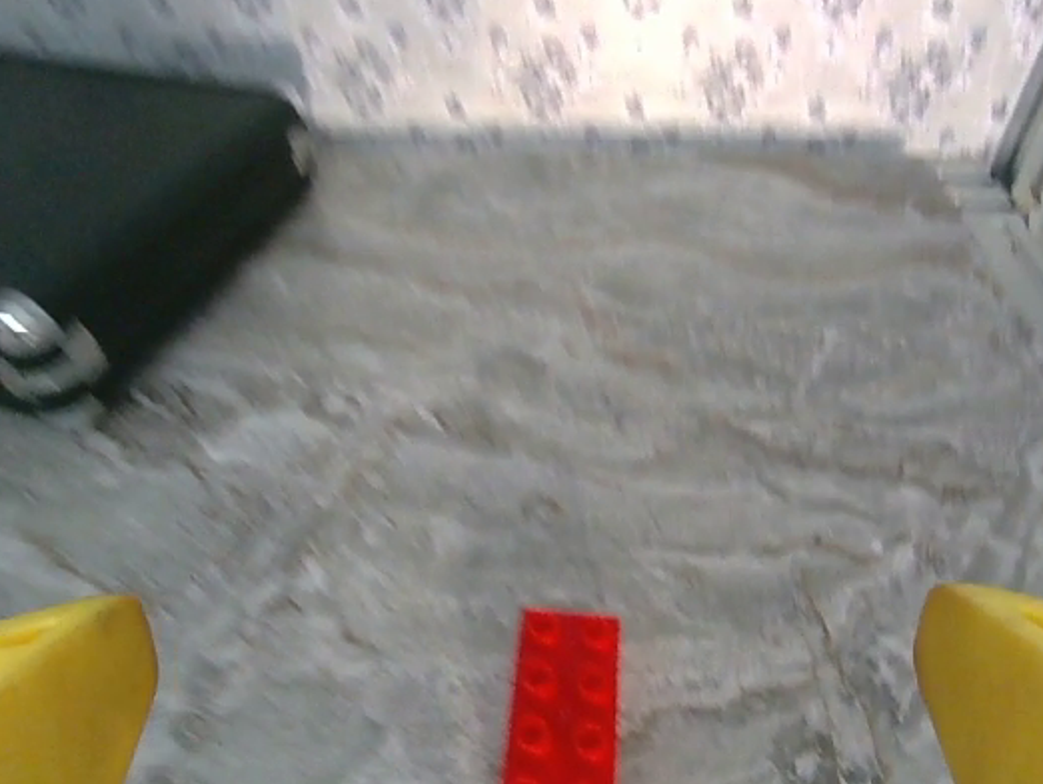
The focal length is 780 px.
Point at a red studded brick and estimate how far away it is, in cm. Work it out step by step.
Pixel: (560, 715)
Edge pixels: (512, 709), (618, 714)
Size in pixels = √((618 - 512)² + (714 - 709)²) = 106 px
Real size ≈ 3.0 cm
Depth = focal length · real size / size in pixels = 780 · 3.0 / 106 = 22.1 cm
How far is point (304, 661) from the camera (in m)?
0.257
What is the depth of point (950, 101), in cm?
49.0
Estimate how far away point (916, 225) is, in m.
0.429
